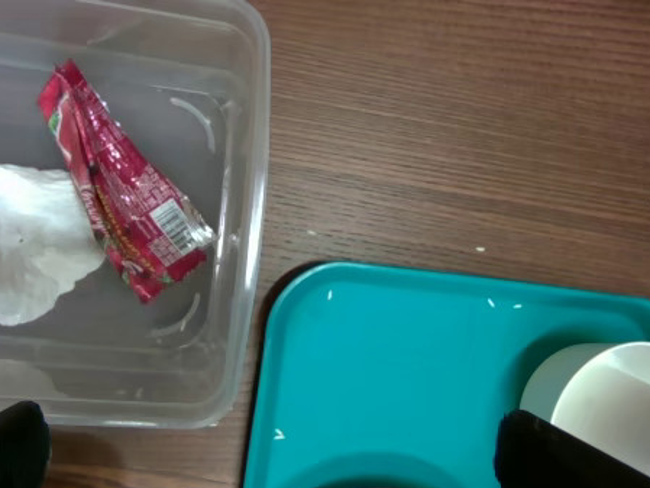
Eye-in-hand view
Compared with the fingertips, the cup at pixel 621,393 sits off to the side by 8 inches to the right.
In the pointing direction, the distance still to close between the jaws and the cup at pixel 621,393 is 6 inches.
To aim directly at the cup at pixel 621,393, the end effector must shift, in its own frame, down.
